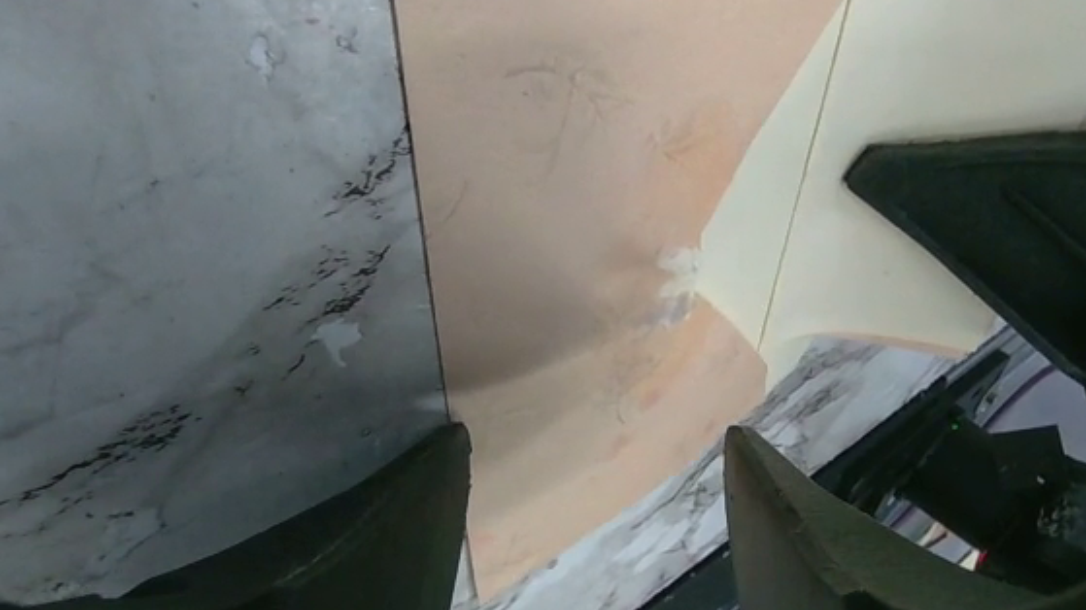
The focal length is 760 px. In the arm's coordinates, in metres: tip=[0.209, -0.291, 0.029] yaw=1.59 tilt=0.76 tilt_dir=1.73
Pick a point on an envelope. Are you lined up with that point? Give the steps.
Envelope: pixel (583, 201)
Spot straight below the gripper: (531, 388)
Error right in the picture ≈ 0.016 m
Error up in the picture ≈ 0.040 m
Picture right, in the arm's axes = (cos(yaw), sin(yaw)) = (cos(1.59), sin(1.59)) = (-0.019, 1.000)
Picture up, in the arm's axes = (-sin(yaw), cos(yaw)) = (-1.000, -0.019)
Move = error right × picture right + error up × picture up = 0.016 × (-0.019, 1.000) + 0.040 × (-1.000, -0.019) = (-0.040, 0.015) m
Goal = tip + move = (0.209, -0.291) + (-0.040, 0.015) = (0.169, -0.276) m
Length of the move = √((-0.040)² + 0.015²) = 0.043 m
Lined up (within 0.02 m)? 0.043 ≥ 0.02, so no
